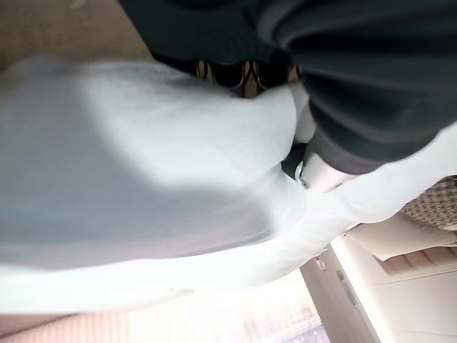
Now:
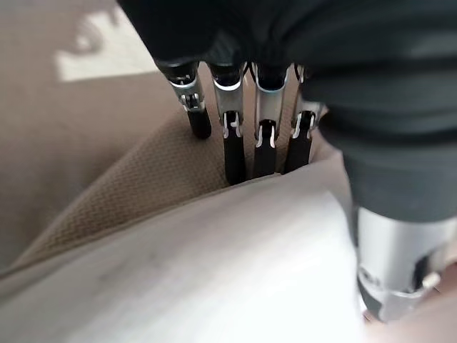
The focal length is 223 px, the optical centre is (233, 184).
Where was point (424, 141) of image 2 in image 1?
on the gripper
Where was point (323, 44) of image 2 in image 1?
on the gripper
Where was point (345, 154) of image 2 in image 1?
on the gripper
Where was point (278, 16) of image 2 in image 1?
on the gripper
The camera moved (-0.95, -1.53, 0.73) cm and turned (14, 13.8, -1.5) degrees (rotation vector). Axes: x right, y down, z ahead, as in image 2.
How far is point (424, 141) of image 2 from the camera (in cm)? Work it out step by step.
In image 1: it moves with the camera, so can't triangulate
Estimated depth ≈ 5.3 cm
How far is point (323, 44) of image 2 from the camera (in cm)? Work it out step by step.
In image 1: it moves with the camera, so can't triangulate
Estimated depth ≈ 5.5 cm
